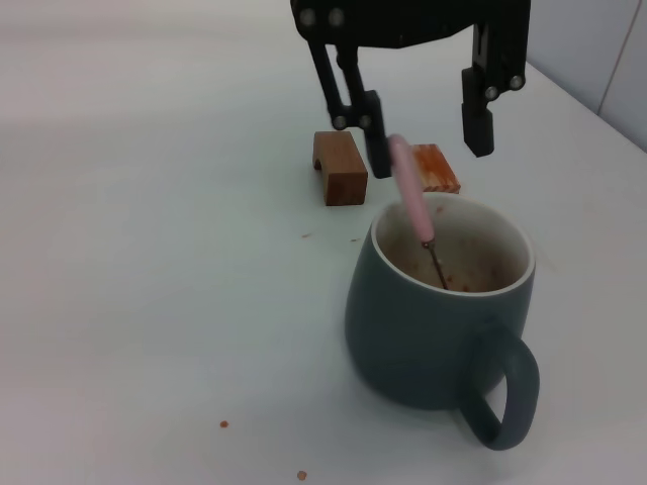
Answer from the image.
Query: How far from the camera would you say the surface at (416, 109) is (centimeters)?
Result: 59 cm.
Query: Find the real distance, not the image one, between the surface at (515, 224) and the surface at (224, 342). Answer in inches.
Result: 7 in.
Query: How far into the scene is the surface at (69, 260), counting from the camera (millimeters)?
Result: 390 mm.
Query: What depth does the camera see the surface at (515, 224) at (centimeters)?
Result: 32 cm.
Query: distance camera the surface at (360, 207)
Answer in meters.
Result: 0.46 m.
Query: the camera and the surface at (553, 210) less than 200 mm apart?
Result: No.
